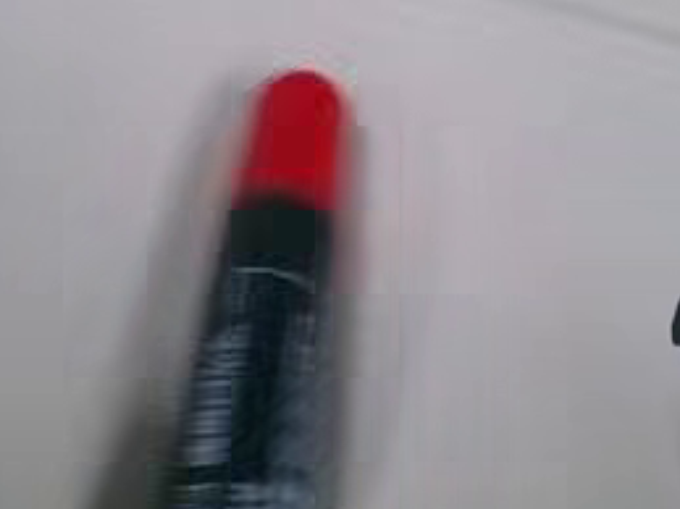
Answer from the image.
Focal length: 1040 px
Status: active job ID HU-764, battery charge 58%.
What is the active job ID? HU-764
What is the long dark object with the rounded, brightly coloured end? It looks like a marker pen with a red end, though the photo is too blurry to be certain.
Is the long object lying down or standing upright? It looks to be lying down on the pale surface.
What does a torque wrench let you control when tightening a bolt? It lets you control how much turning force is applied to the bolt.
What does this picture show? A blurry close-up of a dark, marker-like object with a red end on a pale grey surface, with a bit of something black at the right edge.
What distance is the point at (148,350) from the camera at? 14.0 cm.
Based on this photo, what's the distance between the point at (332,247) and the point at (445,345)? 2.1 cm.
